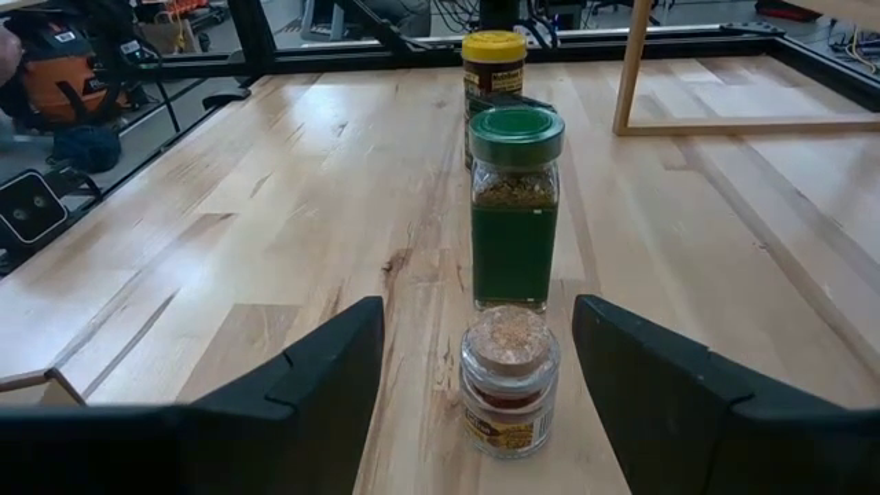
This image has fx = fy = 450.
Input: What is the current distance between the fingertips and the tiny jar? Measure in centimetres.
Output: Close to 6.8 centimeters.
